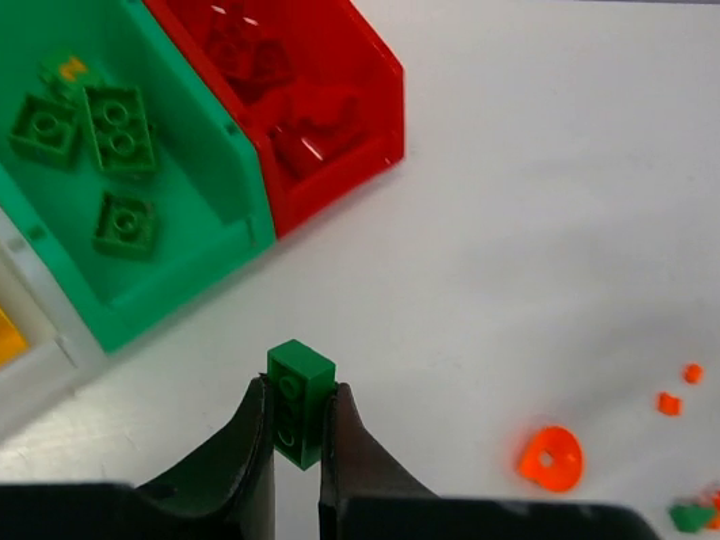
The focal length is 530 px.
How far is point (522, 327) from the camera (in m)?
0.418
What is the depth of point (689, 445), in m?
0.449
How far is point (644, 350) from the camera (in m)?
0.456
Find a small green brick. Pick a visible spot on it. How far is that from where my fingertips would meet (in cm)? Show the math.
Where the fingertips would meet: pixel (306, 392), depth ≈ 14.9 cm
Small green brick: pixel (41, 136), depth ≈ 30.4 cm
Forward = object depth - fingertip depth = 30.4 - 14.9 = 15.5 cm
Right of the fingertips ≈ -16.0 cm
Down from the fingertips ≈ -12.9 cm
Total distance = sqrt(forward^2 + right^2 + down^2) = sqrt(15.5^2 + (-16.0)^2 + (-12.9)^2) = 25.7 cm
